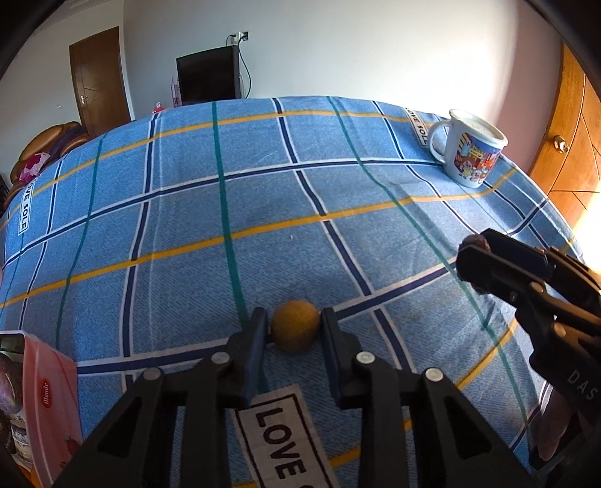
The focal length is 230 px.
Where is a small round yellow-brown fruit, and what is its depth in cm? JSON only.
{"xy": [295, 325], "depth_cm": 10.5}
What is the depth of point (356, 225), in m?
0.18
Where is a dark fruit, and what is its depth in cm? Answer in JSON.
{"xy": [476, 240], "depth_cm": 9.9}
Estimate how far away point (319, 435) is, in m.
0.09
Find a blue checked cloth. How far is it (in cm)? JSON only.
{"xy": [263, 188], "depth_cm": 20.4}
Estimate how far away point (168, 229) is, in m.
0.17
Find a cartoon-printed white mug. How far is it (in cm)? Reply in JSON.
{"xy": [471, 148], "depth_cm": 21.2}
